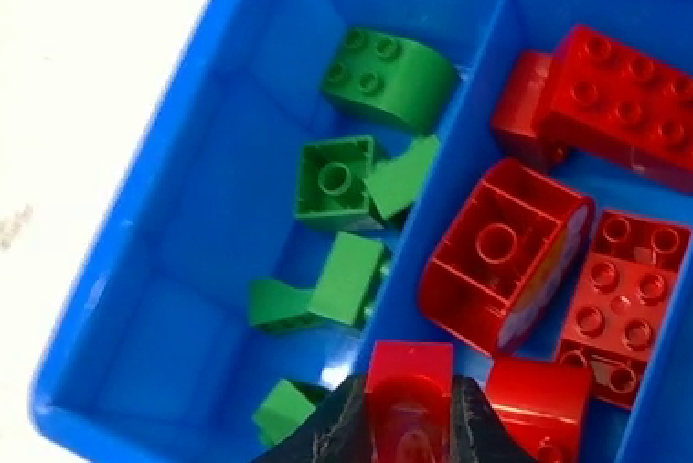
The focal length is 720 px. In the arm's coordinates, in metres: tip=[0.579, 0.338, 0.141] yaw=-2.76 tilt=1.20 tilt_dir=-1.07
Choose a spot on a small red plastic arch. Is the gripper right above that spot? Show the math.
Small red plastic arch: pixel (412, 412)
Going straight down, the gripper lands at: (409, 395)
Gap right in the picture ≈ 0.002 m
Gap up in the picture ≈ -0.004 m
Picture right, in the arm's axes = (cos(yaw), sin(yaw)) = (cos(-2.76), sin(-2.76)) = (-0.928, -0.372)
Picture up, in the arm's axes = (-sin(yaw), cos(yaw)) = (0.372, -0.928)
Move = gap right * picture right + gap up * picture up = 0.002 * (-0.928, -0.372) + (-0.004) * (0.372, -0.928) = (-0.003, 0.003) m
Goal = tip + move = (0.579, 0.338) + (-0.003, 0.003) = (0.576, 0.341) m
Distance to move = sqrt((-0.003)^2 + 0.003^2) = 0.004 m
Lined up (within 0.02 m)? 0.004 < 0.02, so yes
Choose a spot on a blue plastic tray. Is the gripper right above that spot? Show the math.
Blue plastic tray: pixel (136, 284)
Going straight down, the gripper lands at: (409, 395)
Gap right in the picture ≈ -0.112 m
Gap up in the picture ≈ 0.051 m
Picture right, in the arm's axes = (cos(yaw), sin(yaw)) = (cos(-2.76), sin(-2.76)) = (-0.928, -0.372)
Picture up, in the arm's axes = (-sin(yaw), cos(yaw)) = (0.372, -0.928)
Move = gap right * picture right + gap up * picture up = -0.112 * (-0.928, -0.372) + 0.051 * (0.372, -0.928) = (0.123, -0.006) m
Goal = tip + move = (0.579, 0.338) + (0.123, -0.006) = (0.702, 0.332) m
Distance to move = sqrt(0.123^2 + (-0.006)^2) = 0.123 m
Lined up (within 0.02 m)? 0.123 >= 0.02, so no
